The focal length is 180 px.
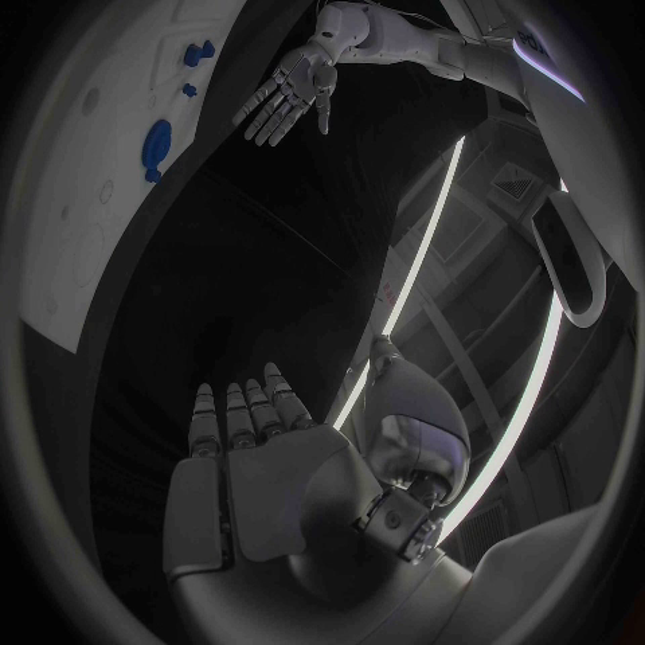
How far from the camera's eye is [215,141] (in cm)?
37.5

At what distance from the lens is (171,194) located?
0.927 feet
